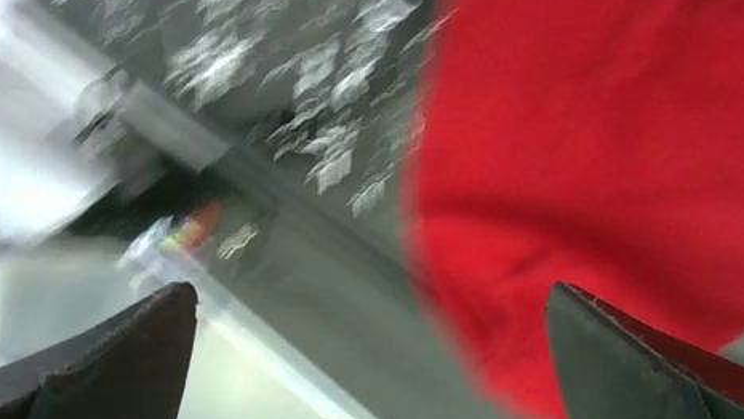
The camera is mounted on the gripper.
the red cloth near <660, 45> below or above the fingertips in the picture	above
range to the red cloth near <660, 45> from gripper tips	0.27 metres
